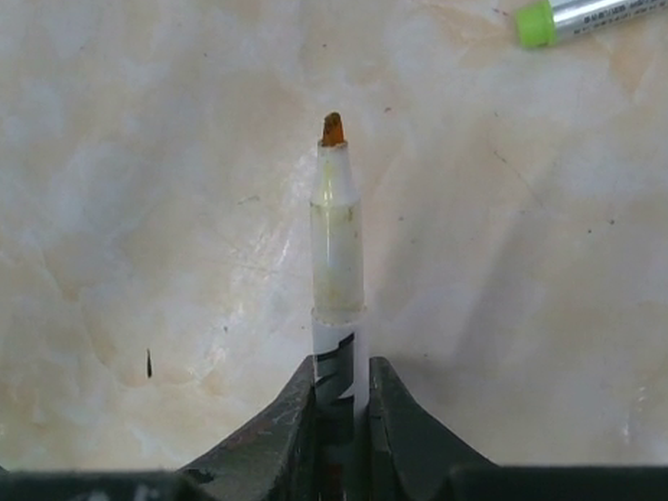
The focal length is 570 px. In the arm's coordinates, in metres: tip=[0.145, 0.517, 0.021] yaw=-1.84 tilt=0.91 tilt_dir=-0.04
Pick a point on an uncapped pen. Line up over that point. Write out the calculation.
Uncapped pen: pixel (336, 253)
Where the gripper would land: (354, 368)
Error right in the picture ≈ 0.011 m (measured in the arm's xy plane; from this camera angle, the point appears left of the landing spot)
Error up in the picture ≈ 0.027 m
Picture right, in the arm's axes = (cos(yaw), sin(yaw)) = (cos(-1.84), sin(-1.84)) = (-0.266, -0.964)
Picture up, in the arm's axes = (-sin(yaw), cos(yaw)) = (0.964, -0.266)
Move = error right × picture right + error up × picture up = 0.011 × (-0.266, -0.964) + 0.027 × (0.964, -0.266) = (0.023, -0.018) m
Goal = tip + move = (0.145, 0.517) + (0.023, -0.018) = (0.168, 0.499) m
Distance to move = √(0.023² + (-0.018)²) = 0.029 m
Lined up before the move (within 0.02 m)? 0.029 ≥ 0.02, so no
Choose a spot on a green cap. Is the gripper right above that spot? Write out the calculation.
Green cap: pixel (533, 23)
Where the gripper would land: (354, 368)
Error right in the picture ≈ 0.046 m
Error up in the picture ≈ 0.083 m
Picture right, in the arm's axes = (cos(yaw), sin(yaw)) = (cos(-1.84), sin(-1.84)) = (-0.266, -0.964)
Picture up, in the arm's axes = (-sin(yaw), cos(yaw)) = (0.964, -0.266)
Move = error right × picture right + error up × picture up = 0.046 × (-0.266, -0.964) + 0.083 × (0.964, -0.266) = (0.068, -0.066) m
Goal = tip + move = (0.145, 0.517) + (0.068, -0.066) = (0.213, 0.451) m
Distance to move = √(0.068² + (-0.066)²) = 0.095 m
Lined up (within 0.02 m)? 0.095 ≥ 0.02, so no
